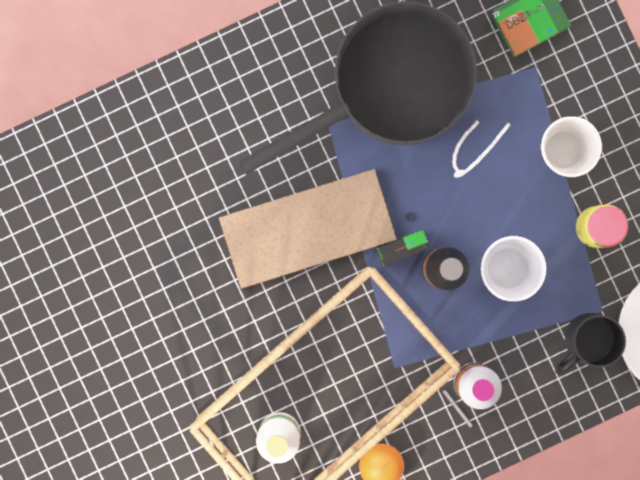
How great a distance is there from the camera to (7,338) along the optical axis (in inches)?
127.02

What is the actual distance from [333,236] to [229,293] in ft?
0.576

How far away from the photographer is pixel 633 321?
3.213 metres

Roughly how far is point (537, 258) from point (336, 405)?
1.193ft

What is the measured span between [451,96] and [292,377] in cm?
46.9

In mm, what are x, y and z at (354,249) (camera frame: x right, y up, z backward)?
(50, -14, -3192)

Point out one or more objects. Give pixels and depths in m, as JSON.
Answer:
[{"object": "cup", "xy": [571, 146], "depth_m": 3.223}, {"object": "box", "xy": [307, 228], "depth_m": 3.192}]

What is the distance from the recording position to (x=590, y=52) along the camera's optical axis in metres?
3.229

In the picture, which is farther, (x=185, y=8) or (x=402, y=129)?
(x=185, y=8)

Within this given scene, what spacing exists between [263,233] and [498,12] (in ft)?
1.525

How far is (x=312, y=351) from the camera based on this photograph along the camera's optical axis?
3226mm

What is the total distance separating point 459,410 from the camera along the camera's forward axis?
322.0 centimetres

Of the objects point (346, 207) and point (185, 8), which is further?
point (185, 8)

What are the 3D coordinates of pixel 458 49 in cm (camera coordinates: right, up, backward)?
(20.1, 27.7, -322.4)

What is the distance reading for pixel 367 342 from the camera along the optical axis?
3.226 m

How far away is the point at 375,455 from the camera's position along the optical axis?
3171mm

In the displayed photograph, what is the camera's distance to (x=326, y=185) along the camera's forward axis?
3.193 meters
